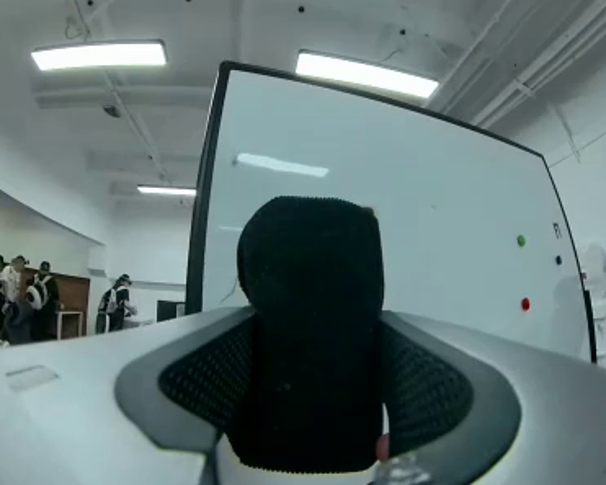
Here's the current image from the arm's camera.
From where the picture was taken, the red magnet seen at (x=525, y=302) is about 0.5 m away.
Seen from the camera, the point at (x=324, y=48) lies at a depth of 2.2 m.
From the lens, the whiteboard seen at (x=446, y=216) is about 0.5 m away.
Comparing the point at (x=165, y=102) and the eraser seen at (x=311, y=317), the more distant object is the point at (x=165, y=102).
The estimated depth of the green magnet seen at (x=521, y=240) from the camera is 0.5 m.
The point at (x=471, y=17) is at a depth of 1.5 m.
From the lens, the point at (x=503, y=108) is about 1.8 m away.
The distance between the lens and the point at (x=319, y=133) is 0.4 m.
